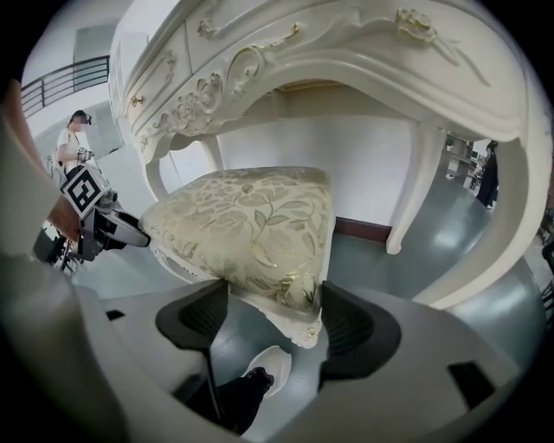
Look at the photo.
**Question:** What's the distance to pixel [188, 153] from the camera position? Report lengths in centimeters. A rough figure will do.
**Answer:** 75 cm.

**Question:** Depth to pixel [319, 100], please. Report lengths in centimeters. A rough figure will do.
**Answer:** Close to 34 cm.

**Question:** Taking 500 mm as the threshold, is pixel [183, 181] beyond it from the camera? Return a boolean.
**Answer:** true

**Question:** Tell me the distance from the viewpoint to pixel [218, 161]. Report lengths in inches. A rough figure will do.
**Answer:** Roughly 26 in from the viewpoint.

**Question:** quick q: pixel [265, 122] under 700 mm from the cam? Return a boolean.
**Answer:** true

